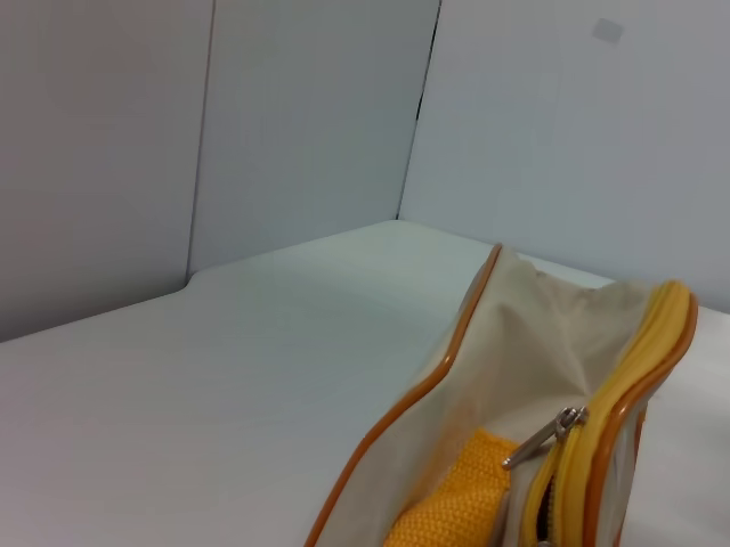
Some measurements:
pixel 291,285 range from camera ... 23.6 inches
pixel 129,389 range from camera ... 15.2 inches
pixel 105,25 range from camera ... 17.2 inches
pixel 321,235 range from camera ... 29.9 inches
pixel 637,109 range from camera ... 30.7 inches
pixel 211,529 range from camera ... 11.5 inches
